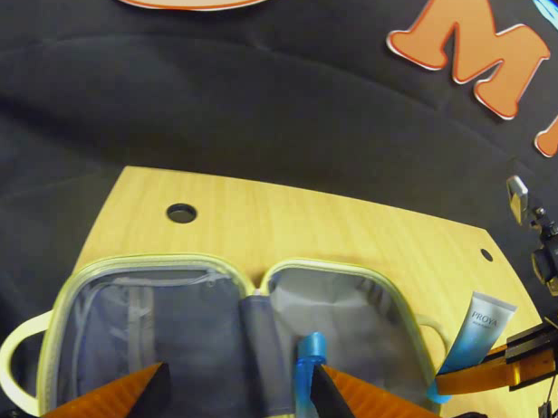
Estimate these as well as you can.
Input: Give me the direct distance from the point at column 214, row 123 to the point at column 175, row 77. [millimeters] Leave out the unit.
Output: 127
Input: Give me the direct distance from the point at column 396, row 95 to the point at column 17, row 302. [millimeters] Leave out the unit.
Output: 1059
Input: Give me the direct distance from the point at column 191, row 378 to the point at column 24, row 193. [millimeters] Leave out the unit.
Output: 569
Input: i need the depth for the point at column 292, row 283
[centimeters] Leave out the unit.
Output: 41.3
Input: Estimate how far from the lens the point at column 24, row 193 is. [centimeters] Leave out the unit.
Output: 45.3
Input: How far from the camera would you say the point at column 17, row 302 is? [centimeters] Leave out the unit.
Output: 51.4
